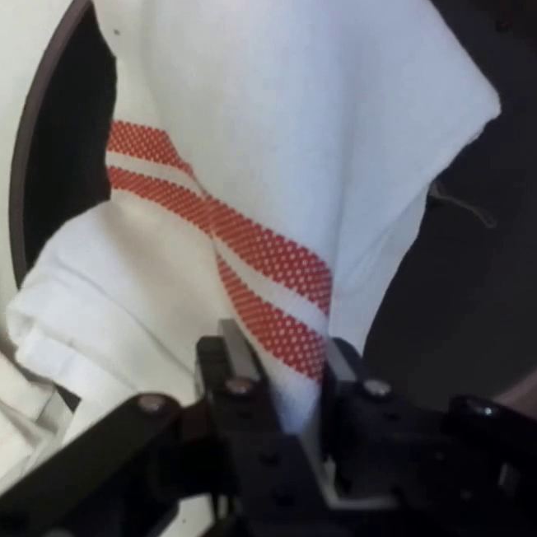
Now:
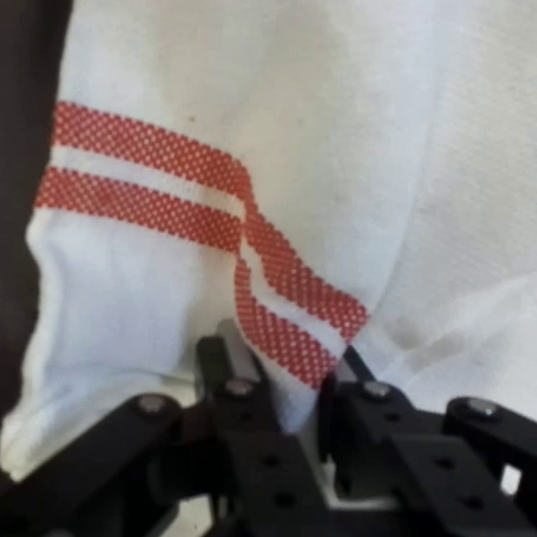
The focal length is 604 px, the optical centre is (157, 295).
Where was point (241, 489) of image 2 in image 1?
on the gripper
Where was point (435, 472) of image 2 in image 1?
on the gripper
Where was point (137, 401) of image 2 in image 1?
on the gripper
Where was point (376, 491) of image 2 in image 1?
on the gripper
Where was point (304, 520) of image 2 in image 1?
on the gripper
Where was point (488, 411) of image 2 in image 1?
on the gripper
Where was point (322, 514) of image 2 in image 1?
on the gripper
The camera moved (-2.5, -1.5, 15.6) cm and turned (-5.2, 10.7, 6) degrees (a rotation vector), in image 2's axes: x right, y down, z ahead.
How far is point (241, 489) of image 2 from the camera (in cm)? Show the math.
In image 1: it moves with the camera, so can't triangulate
Depth ≈ 9.2 cm
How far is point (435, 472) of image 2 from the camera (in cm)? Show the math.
In image 1: it moves with the camera, so can't triangulate
Depth ≈ 9.6 cm
